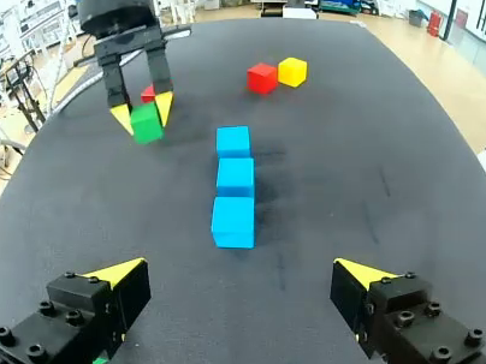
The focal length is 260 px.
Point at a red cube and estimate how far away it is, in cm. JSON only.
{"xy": [261, 77], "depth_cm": 31.8}
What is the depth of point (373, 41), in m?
0.48
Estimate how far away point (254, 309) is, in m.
0.16
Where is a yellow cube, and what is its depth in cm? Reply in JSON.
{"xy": [294, 69], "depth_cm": 32.6}
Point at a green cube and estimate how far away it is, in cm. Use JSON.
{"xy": [147, 123], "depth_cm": 24.4}
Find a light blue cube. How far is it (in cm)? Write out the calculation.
Location: (235, 171)
Edges: (217, 177), (254, 177)
Size in pixels = 254 − 217 = 37 px
Actual size ≈ 3.0 cm
Distance = focal length × actual size / size in pixels = 260 × 3.0 / 37 = 21.1 cm
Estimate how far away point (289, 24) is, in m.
0.53
